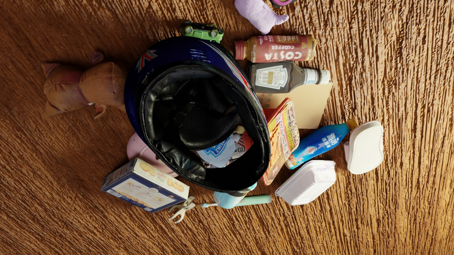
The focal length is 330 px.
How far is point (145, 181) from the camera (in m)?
0.888
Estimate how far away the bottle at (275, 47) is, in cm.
71.1
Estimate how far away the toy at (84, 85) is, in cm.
70.1
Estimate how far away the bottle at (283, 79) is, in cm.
76.5
